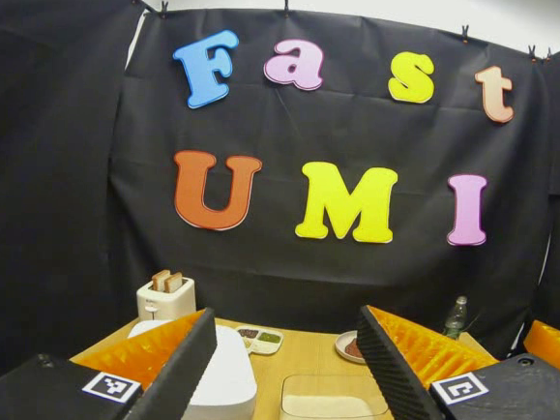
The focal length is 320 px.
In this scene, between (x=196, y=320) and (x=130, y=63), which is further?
(x=130, y=63)

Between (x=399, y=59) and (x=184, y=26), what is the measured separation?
875 millimetres

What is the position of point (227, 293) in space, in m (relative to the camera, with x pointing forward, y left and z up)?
(0.997, 0.176, -0.322)

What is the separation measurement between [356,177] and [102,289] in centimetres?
102.7

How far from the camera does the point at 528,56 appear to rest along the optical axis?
0.797 meters

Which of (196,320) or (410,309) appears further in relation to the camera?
(410,309)

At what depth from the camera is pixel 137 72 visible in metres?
0.998

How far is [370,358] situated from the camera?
0.128 metres

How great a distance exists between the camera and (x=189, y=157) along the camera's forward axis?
102.3 cm

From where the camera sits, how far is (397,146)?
0.966 metres

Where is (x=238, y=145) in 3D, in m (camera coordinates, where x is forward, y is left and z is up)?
(1.025, 0.144, 0.247)

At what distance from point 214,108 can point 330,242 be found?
2.164ft

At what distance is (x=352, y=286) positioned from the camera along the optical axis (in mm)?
991

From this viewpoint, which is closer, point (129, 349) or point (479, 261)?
point (129, 349)

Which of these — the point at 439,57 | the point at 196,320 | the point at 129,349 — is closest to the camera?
the point at 129,349

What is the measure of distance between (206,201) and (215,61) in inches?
23.23

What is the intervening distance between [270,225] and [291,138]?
338 mm

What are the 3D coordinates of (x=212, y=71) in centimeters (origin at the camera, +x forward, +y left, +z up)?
(101.1, 25.9, 57.2)

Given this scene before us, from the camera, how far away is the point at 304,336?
87.8cm

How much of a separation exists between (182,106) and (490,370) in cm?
115.2

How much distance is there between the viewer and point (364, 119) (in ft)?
3.203

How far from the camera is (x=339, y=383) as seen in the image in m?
0.619

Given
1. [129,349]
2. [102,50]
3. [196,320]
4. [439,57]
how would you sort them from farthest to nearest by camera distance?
[439,57]
[102,50]
[196,320]
[129,349]
